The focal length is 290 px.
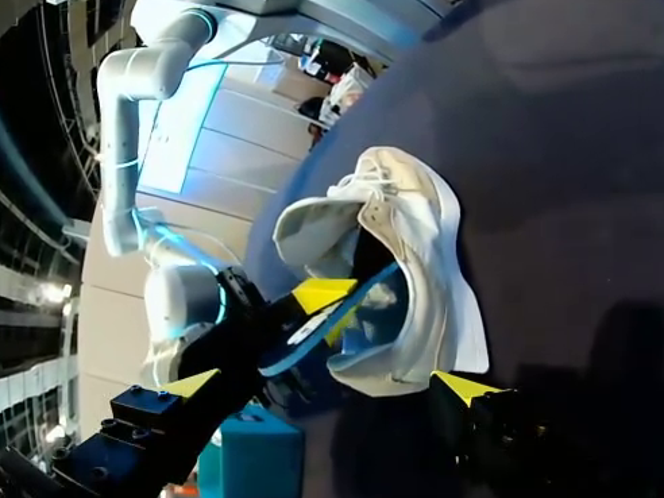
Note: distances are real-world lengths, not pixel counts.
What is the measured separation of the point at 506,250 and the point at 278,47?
9.166 ft

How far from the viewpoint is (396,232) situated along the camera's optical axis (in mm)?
202

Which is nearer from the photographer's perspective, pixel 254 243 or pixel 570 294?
pixel 570 294

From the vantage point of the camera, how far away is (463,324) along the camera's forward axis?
8.14 inches

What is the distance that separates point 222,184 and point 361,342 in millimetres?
2328

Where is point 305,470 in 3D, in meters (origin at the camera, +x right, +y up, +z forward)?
(-0.042, -0.365, 0.367)

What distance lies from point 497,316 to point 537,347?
0.046 meters

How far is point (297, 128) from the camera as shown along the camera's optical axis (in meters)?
2.837

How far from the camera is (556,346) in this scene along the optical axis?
0.485ft

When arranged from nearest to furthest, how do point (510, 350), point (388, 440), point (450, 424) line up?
1. point (450, 424)
2. point (510, 350)
3. point (388, 440)

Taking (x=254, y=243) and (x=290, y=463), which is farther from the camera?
(x=254, y=243)

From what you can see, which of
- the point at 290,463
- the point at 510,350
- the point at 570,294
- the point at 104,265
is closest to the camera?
the point at 570,294

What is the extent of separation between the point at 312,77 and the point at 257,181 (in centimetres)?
130.4

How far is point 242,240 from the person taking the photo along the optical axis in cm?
230.4

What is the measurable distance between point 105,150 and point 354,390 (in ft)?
2.055

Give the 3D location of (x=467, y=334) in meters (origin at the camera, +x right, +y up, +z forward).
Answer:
(0.109, -0.066, 0.203)

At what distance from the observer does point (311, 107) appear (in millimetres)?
2643

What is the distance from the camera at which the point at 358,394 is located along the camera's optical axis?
32.4 cm

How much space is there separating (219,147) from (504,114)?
258.5 centimetres

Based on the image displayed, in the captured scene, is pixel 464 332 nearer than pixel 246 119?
Yes

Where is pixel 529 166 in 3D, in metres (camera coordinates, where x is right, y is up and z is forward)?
(0.173, 0.076, 0.200)

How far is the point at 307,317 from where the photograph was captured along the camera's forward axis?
0.644 feet

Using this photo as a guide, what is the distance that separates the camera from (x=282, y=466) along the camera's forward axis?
0.360 m
